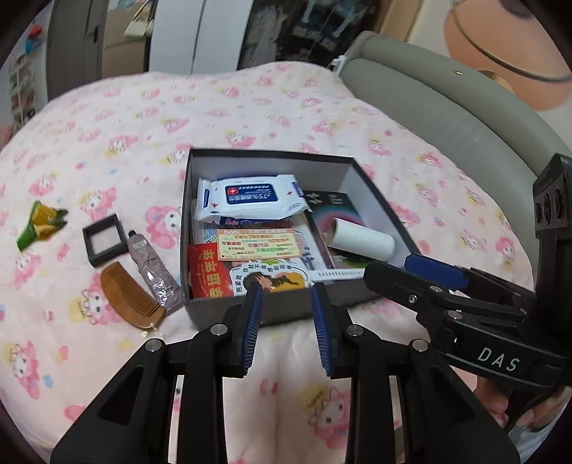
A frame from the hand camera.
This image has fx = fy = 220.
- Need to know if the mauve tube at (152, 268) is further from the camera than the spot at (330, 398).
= yes
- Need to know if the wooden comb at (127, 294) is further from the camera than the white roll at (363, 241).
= no
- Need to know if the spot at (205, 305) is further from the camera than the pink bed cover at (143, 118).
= no
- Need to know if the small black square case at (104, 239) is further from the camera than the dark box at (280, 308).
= yes
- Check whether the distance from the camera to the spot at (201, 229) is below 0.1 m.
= no
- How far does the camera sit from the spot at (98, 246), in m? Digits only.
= 0.248
